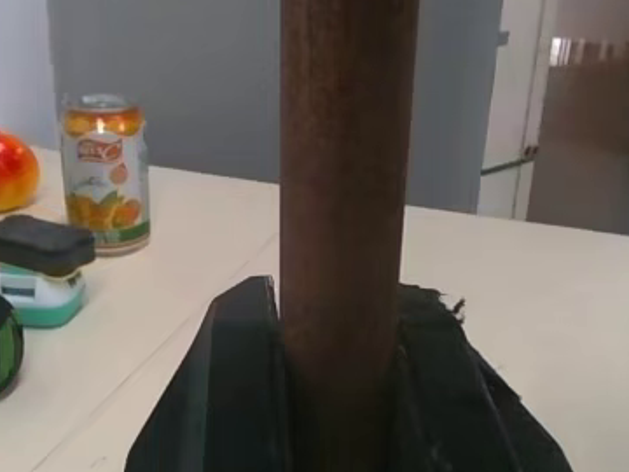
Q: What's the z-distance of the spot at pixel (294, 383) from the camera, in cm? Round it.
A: 7
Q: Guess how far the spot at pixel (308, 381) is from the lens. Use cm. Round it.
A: 7
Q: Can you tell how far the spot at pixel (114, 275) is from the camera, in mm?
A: 472
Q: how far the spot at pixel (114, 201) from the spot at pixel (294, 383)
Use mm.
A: 434
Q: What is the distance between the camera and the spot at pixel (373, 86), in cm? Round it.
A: 7
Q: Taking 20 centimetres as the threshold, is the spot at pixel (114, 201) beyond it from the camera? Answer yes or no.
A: Yes
